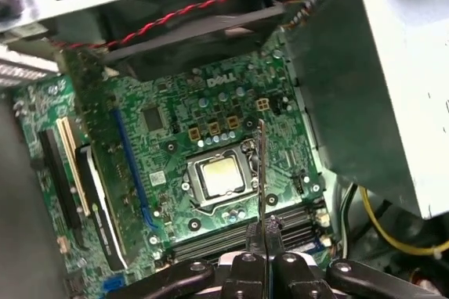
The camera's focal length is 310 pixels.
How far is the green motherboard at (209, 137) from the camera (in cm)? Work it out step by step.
Real span: about 24.5 cm
Edges: (41, 186), (301, 111)
Span in the image = sqrt((301 - 41)^2 + (186 - 111)^2) = 271 px
Distance from the camera = focal length * real span / span in the image = 310 * 24.5 / 271 = 28.0 cm
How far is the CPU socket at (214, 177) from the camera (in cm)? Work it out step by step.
Real span: about 5.7 cm
Edges: (190, 185), (250, 168)
Span in the image = sqrt((250 - 190)^2 + (185 - 168)^2) = 62 px
Distance from the camera = focal length * real span / span in the image = 310 * 5.7 / 62 = 28.5 cm
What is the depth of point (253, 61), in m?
0.291
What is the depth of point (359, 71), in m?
0.178
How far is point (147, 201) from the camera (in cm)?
28.1
